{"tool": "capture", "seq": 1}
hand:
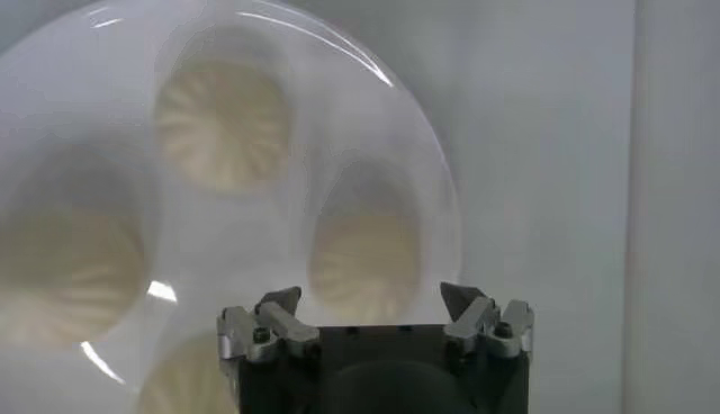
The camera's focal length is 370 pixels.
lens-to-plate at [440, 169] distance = 27.2 cm
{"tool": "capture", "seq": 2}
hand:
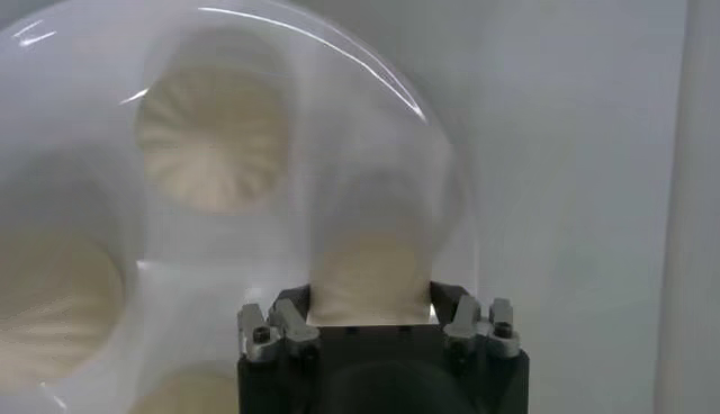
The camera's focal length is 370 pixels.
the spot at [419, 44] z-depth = 25.2 cm
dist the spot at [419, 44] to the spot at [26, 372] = 30.5 cm
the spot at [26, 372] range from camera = 20.2 cm
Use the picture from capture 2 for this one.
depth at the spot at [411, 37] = 25.0 cm
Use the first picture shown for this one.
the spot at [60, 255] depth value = 22.5 cm
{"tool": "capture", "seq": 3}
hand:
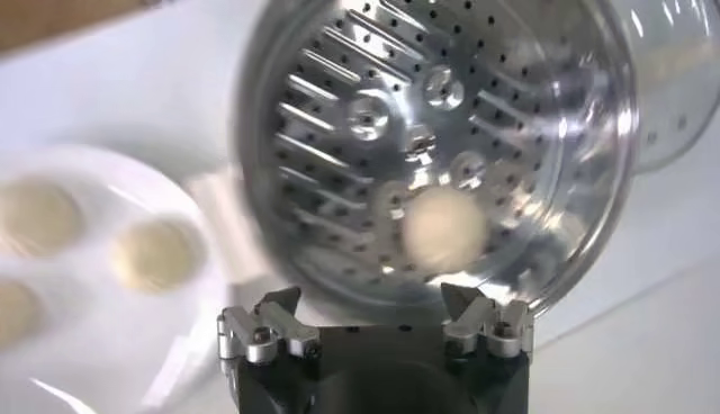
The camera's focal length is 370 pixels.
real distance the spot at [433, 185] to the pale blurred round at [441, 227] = 5.6 cm
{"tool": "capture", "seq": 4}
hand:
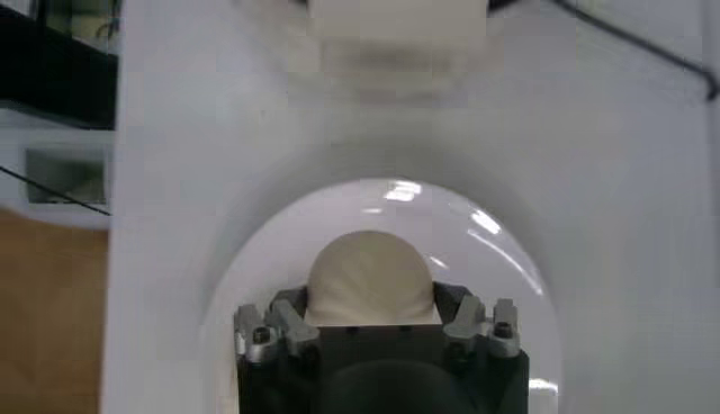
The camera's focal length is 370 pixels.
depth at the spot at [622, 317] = 36.5 cm
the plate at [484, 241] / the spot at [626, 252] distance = 15.7 cm
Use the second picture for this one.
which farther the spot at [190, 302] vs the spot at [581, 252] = the spot at [581, 252]
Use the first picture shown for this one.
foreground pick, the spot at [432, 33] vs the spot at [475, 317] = the spot at [475, 317]
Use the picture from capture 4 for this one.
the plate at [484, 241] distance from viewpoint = 34.2 cm
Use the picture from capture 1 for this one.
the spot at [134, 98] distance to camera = 23.1 cm
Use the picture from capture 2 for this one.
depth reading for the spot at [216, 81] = 20.9 cm
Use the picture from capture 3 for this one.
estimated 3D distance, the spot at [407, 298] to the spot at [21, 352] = 44.2 cm
